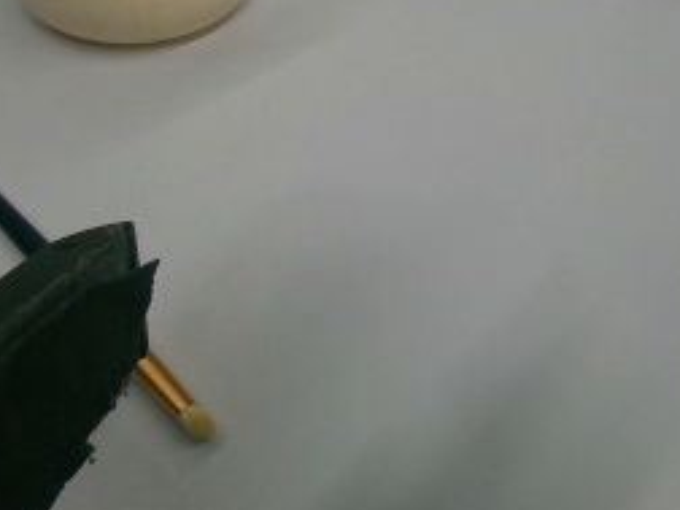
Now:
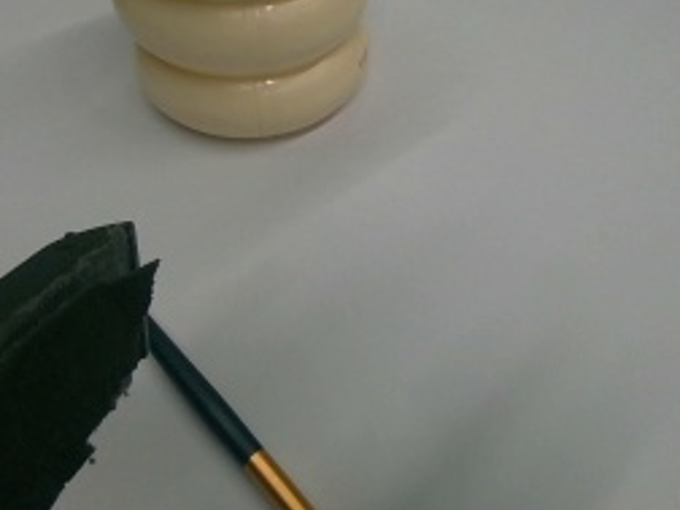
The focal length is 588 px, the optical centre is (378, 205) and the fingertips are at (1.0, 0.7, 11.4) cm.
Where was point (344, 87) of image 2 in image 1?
out of view
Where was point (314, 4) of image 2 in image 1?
out of view
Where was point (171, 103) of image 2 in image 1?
[41, 5]
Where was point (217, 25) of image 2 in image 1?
out of view
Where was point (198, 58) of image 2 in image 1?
out of view
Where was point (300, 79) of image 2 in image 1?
out of view
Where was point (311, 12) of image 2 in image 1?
out of view
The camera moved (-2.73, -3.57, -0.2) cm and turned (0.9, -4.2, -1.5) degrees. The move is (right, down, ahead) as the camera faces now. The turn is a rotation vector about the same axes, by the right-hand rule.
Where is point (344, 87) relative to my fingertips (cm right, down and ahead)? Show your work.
Same point in image 1: out of view, so can't triangulate
Estimated depth: about 25.1 cm
Right of the camera = (x - centre x) * depth / focal length = (344 - 378) * 25.1 / 588 = -1.5 cm
Down from the camera = (y - centre y) * depth / focal length = (87 - 205) * 25.1 / 588 = -5.0 cm
Offset = (right, down, depth) - fingertips = (-1.5, -5.0, 25.1) - (1.0, 0.7, 11.4) = (-2.5, -5.7, 13.7) cm
Would the fingertips close on that exact spot? no
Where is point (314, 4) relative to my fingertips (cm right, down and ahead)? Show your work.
Same point in image 1: out of view, so can't triangulate
Estimated depth: about 21.2 cm
Right of the camera = (x - centre x) * depth / focal length = (314 - 378) * 21.2 / 588 = -2.3 cm
Down from the camera = (y - centre y) * depth / focal length = (4 - 205) * 21.2 / 588 = -7.2 cm
Offset = (right, down, depth) - fingertips = (-2.3, -7.2, 21.2) - (1.0, 0.7, 11.4) = (-3.3, -7.9, 9.8) cm
Would the fingertips close on that exact spot? no
